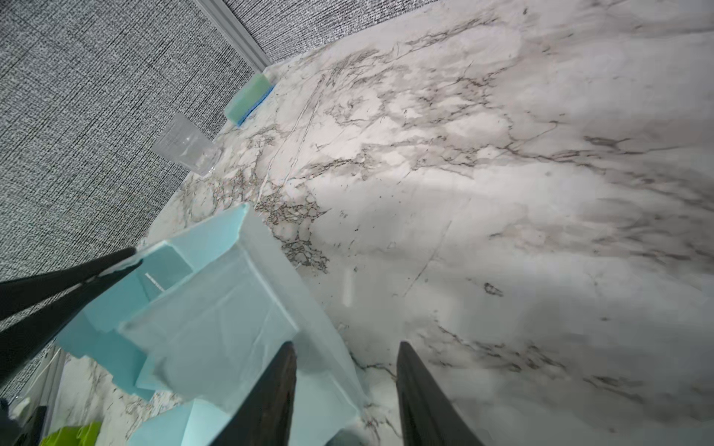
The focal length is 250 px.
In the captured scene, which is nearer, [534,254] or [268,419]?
[268,419]

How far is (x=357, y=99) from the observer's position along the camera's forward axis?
296 millimetres

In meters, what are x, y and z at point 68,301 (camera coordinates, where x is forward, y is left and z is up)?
(0.123, 0.136, -0.041)

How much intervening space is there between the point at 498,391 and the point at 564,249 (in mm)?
68

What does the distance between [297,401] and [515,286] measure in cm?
11.5

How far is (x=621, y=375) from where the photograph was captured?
90mm

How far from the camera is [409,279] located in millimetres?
153

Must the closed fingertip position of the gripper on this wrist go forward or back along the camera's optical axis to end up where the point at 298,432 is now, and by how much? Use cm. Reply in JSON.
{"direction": "forward", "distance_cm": 2.7}

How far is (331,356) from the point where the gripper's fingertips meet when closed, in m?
0.027

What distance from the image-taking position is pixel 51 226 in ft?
1.680

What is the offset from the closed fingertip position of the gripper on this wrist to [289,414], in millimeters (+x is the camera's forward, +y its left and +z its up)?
(-9, 18, -14)

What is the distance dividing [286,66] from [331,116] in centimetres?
30.7

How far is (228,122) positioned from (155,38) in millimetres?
225

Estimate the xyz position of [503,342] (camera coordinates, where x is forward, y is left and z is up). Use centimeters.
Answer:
(11.3, -7.2, -5.5)

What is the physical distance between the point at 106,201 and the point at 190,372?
0.671 meters

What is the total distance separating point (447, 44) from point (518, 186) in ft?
0.576

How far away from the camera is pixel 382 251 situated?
0.174 m

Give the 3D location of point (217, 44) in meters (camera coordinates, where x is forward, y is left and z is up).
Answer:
(0.632, 0.325, 0.401)

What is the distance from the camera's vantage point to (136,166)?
1.898 feet

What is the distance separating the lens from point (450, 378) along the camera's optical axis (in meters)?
0.118

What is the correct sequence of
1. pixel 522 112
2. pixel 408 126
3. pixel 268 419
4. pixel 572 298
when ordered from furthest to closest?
pixel 408 126
pixel 522 112
pixel 572 298
pixel 268 419

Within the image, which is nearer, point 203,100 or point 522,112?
point 522,112

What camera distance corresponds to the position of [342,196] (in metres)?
0.227

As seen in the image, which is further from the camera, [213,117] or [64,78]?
[213,117]

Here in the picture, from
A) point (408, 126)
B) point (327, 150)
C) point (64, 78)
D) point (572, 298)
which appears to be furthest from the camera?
point (64, 78)

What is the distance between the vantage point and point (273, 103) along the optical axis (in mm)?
473

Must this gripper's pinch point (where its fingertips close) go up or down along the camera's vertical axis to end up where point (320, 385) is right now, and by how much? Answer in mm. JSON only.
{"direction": "down", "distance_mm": 26}
